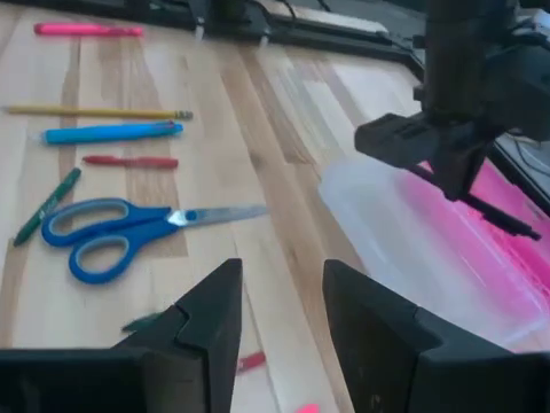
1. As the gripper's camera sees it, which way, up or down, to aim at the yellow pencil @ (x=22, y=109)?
up
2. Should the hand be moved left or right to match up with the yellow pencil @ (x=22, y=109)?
left
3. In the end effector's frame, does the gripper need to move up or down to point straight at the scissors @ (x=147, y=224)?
down
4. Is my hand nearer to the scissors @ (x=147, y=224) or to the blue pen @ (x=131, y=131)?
the scissors
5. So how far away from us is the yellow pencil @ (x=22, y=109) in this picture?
0.365 meters
